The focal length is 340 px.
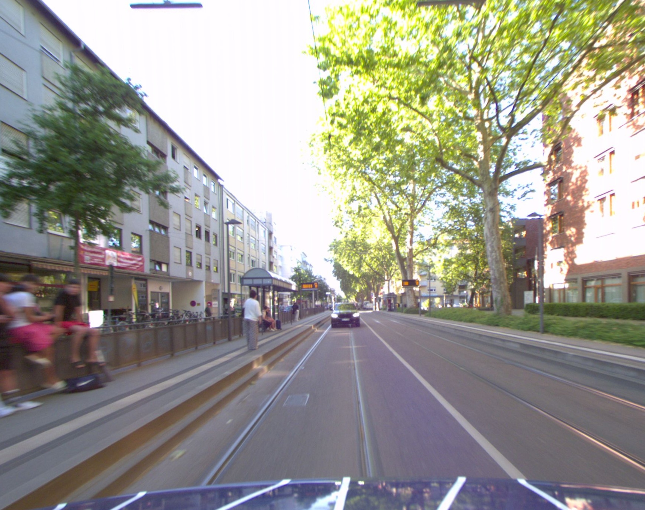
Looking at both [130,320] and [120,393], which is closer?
[120,393]

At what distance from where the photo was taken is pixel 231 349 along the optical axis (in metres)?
10.8

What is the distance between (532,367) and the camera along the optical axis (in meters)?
7.90

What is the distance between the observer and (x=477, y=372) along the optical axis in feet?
25.0

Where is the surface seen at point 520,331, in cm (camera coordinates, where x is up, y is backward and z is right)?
(-326, -1365, 851)

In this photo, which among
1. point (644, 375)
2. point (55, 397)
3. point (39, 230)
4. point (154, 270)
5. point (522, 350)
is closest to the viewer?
point (55, 397)

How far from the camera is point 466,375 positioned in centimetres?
731

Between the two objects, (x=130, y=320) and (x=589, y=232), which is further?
(x=589, y=232)

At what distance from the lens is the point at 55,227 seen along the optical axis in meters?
21.0

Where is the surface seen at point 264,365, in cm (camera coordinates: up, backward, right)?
(-281, -840, -145)

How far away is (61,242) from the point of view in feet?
52.2

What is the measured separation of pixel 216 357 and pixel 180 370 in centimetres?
164

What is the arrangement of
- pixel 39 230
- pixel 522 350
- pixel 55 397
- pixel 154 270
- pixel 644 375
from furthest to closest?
pixel 154 270
pixel 39 230
pixel 522 350
pixel 644 375
pixel 55 397

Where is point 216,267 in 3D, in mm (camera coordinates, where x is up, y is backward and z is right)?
(-1602, -37364, -11083)

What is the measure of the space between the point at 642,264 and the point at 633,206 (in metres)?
3.91

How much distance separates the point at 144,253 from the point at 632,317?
31.3 meters

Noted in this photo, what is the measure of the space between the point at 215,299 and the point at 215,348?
2676cm

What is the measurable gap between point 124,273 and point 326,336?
11651 millimetres

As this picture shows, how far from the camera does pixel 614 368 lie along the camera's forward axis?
607cm

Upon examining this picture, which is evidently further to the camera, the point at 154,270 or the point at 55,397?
the point at 154,270

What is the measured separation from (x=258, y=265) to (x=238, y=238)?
9.16 metres

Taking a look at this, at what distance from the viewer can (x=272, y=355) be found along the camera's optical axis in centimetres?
945

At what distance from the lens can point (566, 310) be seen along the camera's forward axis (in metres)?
24.9
